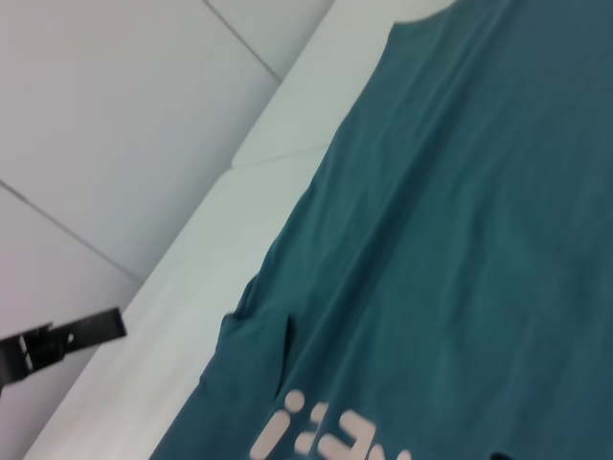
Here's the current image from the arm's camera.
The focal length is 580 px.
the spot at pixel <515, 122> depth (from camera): 0.442 m.
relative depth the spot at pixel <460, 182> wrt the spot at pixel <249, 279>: -0.152 m.
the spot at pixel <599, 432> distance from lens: 0.261 m.
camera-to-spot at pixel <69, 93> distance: 0.786 m.
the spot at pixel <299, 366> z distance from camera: 0.423 m.
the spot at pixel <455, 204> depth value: 0.431 m.
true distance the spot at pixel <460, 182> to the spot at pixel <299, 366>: 0.184 m.
